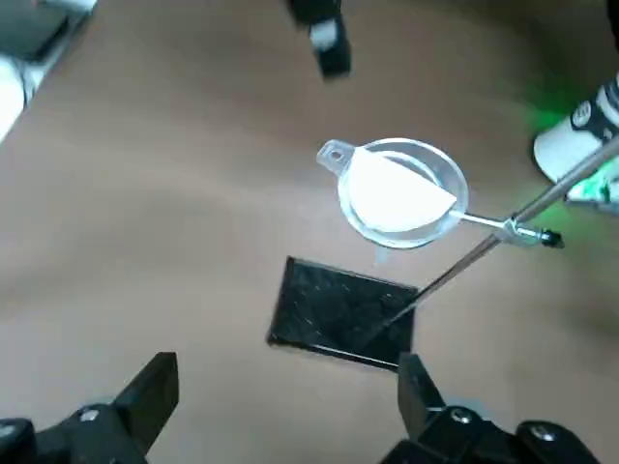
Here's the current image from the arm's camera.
From the hand's current position, the white folded filter cone at (395, 188) is to the right.
The camera is separated from the white folded filter cone at (395, 188) by 0.269 m.
